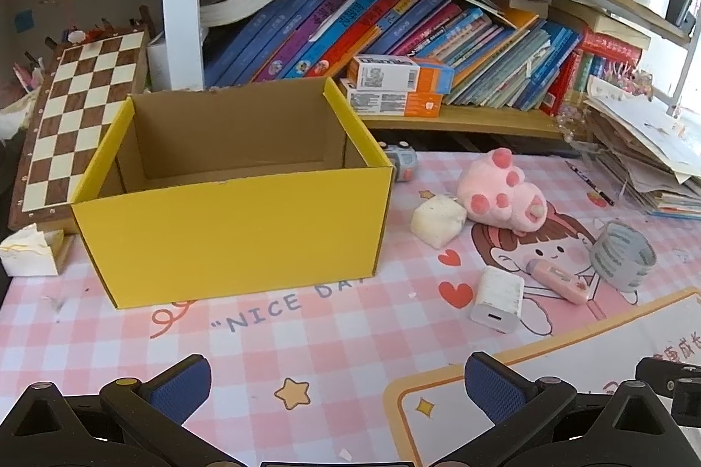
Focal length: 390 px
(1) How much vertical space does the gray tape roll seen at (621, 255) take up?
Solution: The gray tape roll seen at (621, 255) stands 4.4 cm high.
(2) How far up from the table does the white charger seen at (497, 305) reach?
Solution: As it sits, the white charger seen at (497, 305) is 2.7 cm tall.
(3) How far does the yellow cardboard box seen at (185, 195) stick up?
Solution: As it sits, the yellow cardboard box seen at (185, 195) is 11.8 cm tall.
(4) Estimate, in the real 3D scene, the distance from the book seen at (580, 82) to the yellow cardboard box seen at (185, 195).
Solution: The direct distance between the book seen at (580, 82) and the yellow cardboard box seen at (185, 195) works out to 74.5 cm.
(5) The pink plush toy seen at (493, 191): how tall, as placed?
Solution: As it sits, the pink plush toy seen at (493, 191) is 8.0 cm tall.
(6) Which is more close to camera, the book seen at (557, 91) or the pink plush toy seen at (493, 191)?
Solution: Comparing the book seen at (557, 91) and the pink plush toy seen at (493, 191), the smaller distance from the camera belongs to the pink plush toy.
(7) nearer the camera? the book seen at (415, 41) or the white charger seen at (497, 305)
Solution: Between the book seen at (415, 41) and the white charger seen at (497, 305), the one more in the foreground is the white charger.
